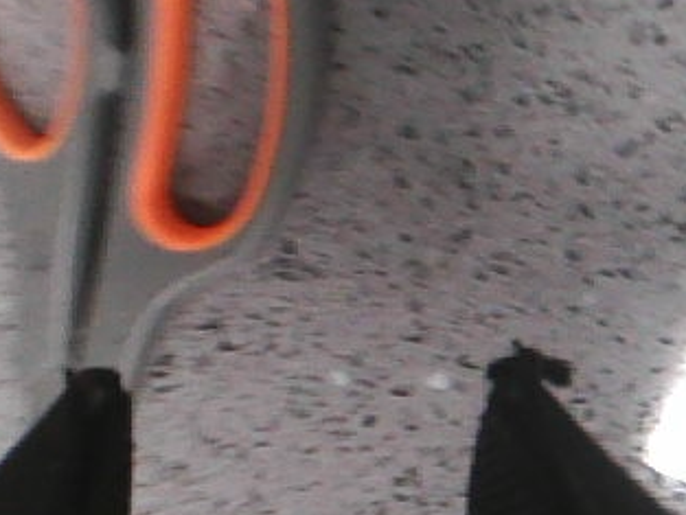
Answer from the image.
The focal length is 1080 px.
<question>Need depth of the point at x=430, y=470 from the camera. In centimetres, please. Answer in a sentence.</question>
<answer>Its depth is about 19.6 cm.</answer>
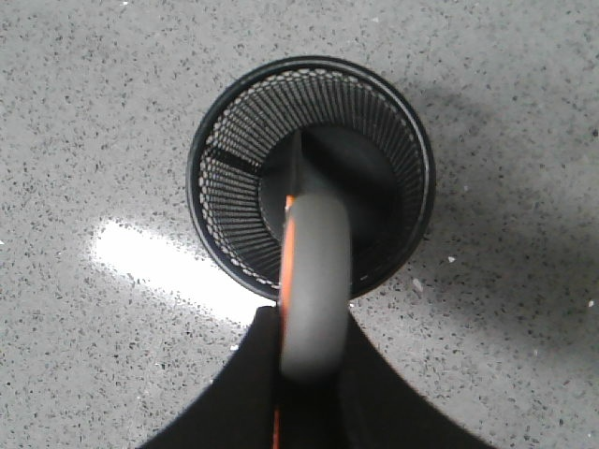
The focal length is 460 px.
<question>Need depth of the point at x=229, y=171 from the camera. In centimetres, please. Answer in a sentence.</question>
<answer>Its depth is about 21.1 cm.</answer>
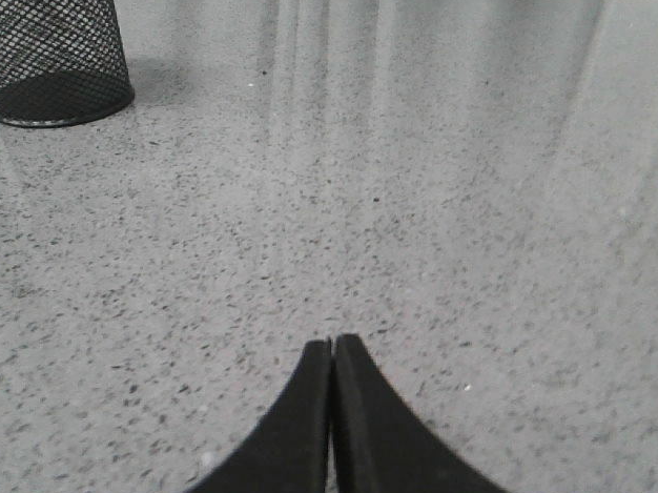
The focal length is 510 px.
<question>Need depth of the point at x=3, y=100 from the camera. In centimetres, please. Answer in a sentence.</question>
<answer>Its depth is about 28.5 cm.</answer>
